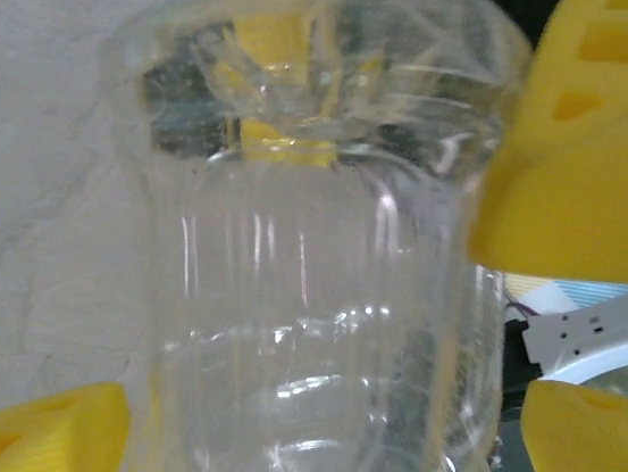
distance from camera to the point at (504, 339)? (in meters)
0.458

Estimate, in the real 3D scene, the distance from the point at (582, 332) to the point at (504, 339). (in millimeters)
74

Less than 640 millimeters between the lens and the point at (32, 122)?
yep

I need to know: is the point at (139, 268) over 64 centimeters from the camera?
nope

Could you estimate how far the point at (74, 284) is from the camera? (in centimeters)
35.7

